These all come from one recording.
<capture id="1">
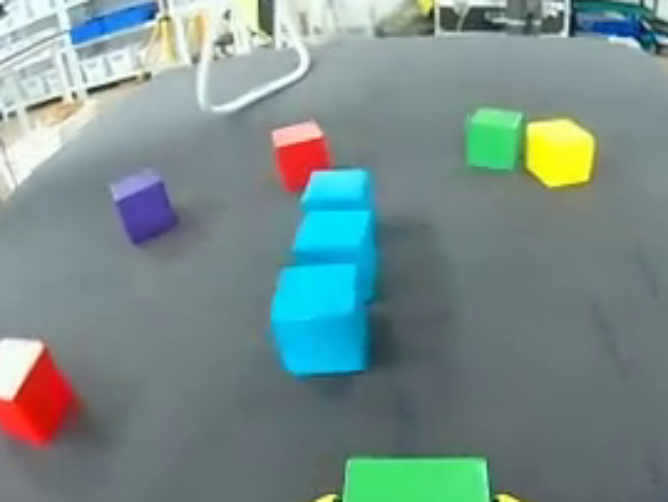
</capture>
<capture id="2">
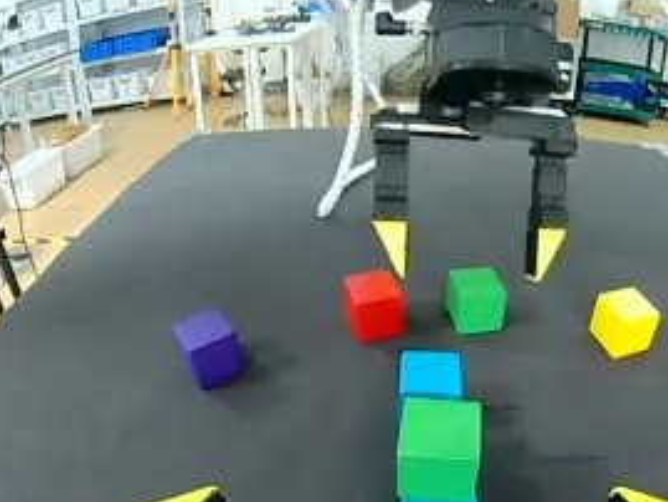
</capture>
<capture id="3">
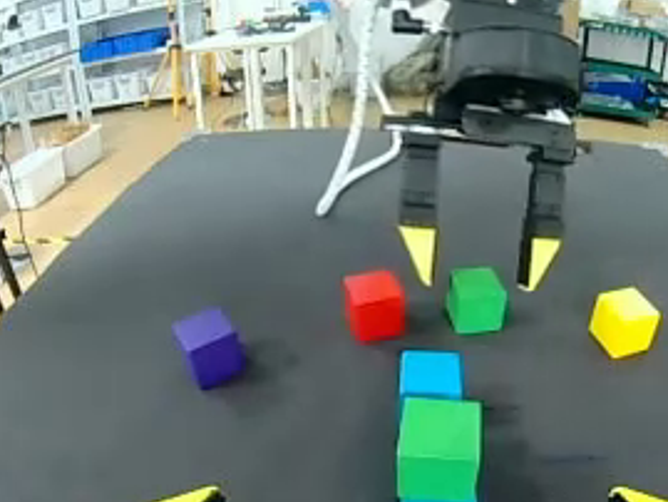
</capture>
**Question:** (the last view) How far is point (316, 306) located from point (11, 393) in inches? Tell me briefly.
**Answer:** Roughly 8.9 inches.

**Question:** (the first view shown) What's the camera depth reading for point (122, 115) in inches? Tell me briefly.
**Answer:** Somewhere near 22.2 inches.

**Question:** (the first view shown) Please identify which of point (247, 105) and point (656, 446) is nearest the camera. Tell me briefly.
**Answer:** The closer one is point (656, 446).

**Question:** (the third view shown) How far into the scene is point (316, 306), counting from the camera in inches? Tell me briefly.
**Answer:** 14.0 inches, roughly.

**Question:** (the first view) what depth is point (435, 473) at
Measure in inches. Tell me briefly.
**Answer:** That's 3.9 inches.

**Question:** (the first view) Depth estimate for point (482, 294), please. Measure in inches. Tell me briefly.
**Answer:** It's roughly 8.7 inches from the lens.

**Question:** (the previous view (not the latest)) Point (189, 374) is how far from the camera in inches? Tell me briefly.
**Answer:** Depth: 12.1 inches.

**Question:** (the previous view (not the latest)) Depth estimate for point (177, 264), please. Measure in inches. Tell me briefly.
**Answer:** That's 16.6 inches.

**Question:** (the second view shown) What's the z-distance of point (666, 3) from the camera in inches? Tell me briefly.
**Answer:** Its depth is about 135.5 inches.

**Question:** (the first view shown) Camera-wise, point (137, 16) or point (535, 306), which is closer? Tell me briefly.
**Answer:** The nearer one is point (535, 306).

